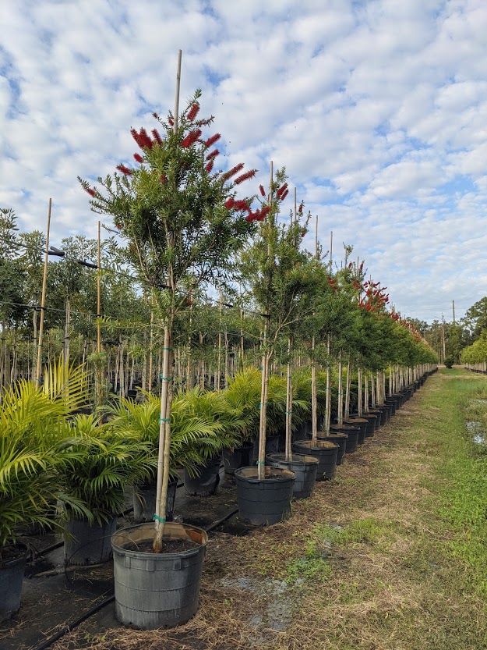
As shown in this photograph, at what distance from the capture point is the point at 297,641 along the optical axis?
3166 mm

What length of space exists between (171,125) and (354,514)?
5190 millimetres

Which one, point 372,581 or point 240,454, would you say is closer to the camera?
point 372,581

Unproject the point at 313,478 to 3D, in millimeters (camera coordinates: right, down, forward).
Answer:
(1044, 2285, 6773)

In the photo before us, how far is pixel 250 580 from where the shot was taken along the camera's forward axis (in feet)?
13.5

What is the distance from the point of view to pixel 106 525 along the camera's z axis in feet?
14.7

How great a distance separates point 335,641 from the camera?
317cm

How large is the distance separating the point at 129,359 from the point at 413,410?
13.4 meters

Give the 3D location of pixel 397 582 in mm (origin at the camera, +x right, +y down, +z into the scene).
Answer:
(1370, 2296, 4062)

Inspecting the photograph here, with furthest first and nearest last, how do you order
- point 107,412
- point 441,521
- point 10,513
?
point 107,412
point 441,521
point 10,513

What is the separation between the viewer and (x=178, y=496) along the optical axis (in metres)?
6.90

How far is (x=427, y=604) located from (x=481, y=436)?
11454 millimetres

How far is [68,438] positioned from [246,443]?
4688 mm

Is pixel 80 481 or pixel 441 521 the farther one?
pixel 441 521

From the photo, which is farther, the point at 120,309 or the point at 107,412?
the point at 120,309

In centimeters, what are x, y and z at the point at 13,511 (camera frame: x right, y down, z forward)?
(-163, 132, 323)

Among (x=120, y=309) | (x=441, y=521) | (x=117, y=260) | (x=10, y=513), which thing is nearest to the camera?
(x=10, y=513)

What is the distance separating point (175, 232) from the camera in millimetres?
3926

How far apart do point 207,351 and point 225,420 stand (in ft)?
9.99

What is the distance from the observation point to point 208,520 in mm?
5809

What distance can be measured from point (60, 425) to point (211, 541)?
7.45 ft

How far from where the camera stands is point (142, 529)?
3.97 meters

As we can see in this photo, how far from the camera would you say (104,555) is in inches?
175
